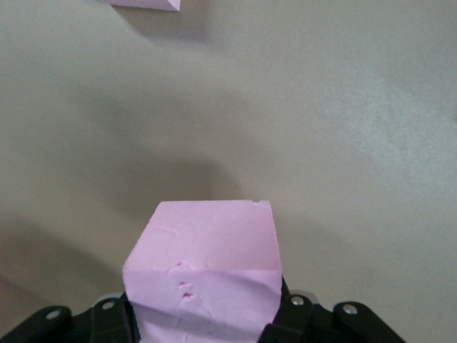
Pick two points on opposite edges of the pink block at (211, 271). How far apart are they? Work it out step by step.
Real span ~ 6.2 cm
Edges: (123, 271), (280, 271)
Apparent span = 280 - 123 = 157 px
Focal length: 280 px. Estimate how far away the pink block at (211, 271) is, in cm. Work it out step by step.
Depth = focal length * real span / apparent span = 280 * 6.2 / 157 = 11.1 cm
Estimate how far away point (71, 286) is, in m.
0.292
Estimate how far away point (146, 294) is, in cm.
11.1
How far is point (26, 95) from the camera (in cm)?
25.0
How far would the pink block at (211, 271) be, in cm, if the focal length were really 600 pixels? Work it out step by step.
Depth = focal length * real span / apparent span = 600 * 6.2 / 157 = 23.7 cm
